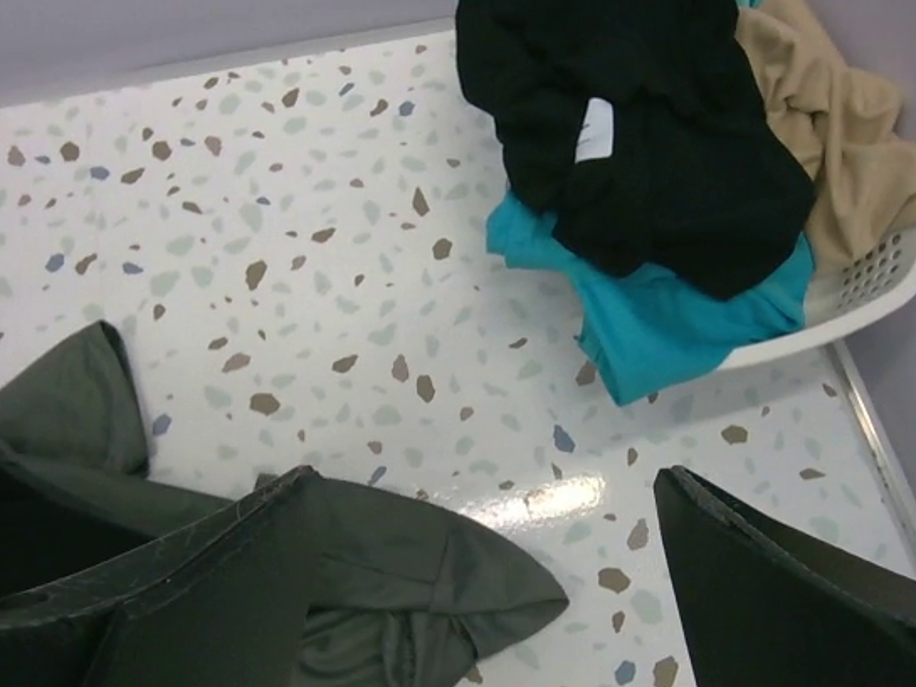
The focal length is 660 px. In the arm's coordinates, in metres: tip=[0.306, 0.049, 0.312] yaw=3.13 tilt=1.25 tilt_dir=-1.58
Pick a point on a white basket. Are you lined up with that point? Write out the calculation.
White basket: pixel (878, 279)
Going straight down, the gripper lands at: (485, 595)
Gap right in the picture ≈ 0.269 m
Gap up in the picture ≈ 0.207 m
Picture right, in the arm's axes = (cos(yaw), sin(yaw)) = (cos(3.13), sin(3.13)) = (-1.000, 0.012)
Picture up, in the arm's axes = (-sin(yaw), cos(yaw)) = (-0.012, -1.000)
Move = gap right · picture right + gap up · picture up = 0.269 · (-1.000, 0.012) + 0.207 · (-0.012, -1.000) = (-0.271, -0.204) m
Target = tip + move = (0.306, 0.049) + (-0.271, -0.204) = (0.035, -0.155) m
Length of the move = √((-0.271)² + (-0.204)²) = 0.339 m
Lined up (within 0.02 m)? 0.339 ≥ 0.02, so no
